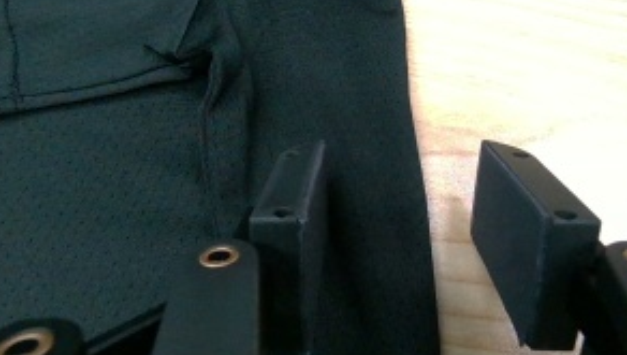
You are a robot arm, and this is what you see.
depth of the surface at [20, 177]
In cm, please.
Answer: 10.8 cm
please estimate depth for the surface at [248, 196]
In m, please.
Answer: 0.099 m
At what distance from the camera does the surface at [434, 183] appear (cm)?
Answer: 11.8 cm
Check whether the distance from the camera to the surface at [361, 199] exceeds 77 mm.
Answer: yes
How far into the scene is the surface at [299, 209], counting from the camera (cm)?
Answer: 7.4 cm
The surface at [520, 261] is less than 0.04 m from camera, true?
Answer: no
